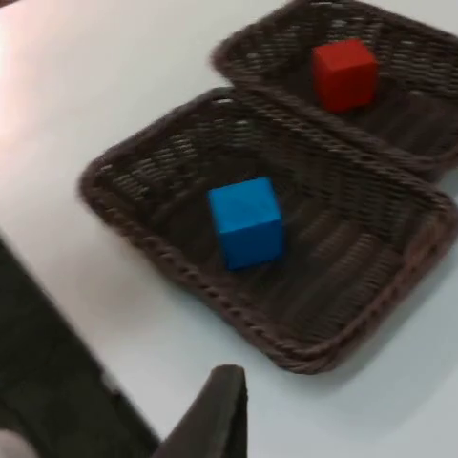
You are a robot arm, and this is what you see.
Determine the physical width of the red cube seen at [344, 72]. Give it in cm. about 6.8 cm
